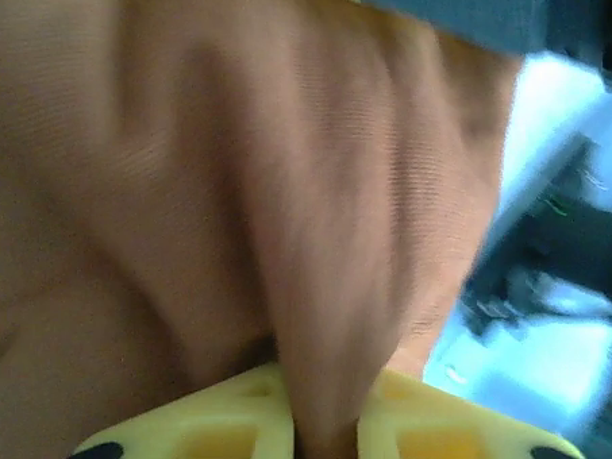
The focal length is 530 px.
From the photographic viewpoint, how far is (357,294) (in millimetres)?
80

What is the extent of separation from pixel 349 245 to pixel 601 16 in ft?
0.223

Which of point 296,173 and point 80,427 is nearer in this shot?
point 296,173

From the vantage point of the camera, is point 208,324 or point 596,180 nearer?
point 208,324

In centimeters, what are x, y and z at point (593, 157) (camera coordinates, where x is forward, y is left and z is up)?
(43.4, -24.2, 6.1)

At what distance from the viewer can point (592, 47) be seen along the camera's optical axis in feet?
0.327

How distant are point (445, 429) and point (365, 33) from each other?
2.60 inches

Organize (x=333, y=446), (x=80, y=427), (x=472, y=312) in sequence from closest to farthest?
(x=333, y=446) → (x=80, y=427) → (x=472, y=312)

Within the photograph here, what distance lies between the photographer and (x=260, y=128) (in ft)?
0.265

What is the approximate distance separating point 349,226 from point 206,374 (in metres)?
0.040

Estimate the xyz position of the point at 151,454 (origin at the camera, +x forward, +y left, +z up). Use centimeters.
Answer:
(6.5, 1.8, -2.7)

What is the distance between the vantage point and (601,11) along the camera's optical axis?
3.78 inches

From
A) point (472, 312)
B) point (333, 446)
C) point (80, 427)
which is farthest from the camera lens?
point (472, 312)

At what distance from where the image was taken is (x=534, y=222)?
380 millimetres

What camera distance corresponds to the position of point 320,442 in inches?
2.80

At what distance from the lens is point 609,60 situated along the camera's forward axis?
0.099m

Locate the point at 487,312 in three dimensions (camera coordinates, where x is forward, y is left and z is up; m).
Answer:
(0.373, -0.127, -0.058)

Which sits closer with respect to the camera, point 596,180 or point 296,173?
point 296,173

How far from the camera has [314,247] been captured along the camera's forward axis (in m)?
0.078

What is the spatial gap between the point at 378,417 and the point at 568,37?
79 millimetres

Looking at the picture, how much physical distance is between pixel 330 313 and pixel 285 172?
0.072ft

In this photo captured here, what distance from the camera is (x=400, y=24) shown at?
9.4 centimetres

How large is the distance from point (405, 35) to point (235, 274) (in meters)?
0.052
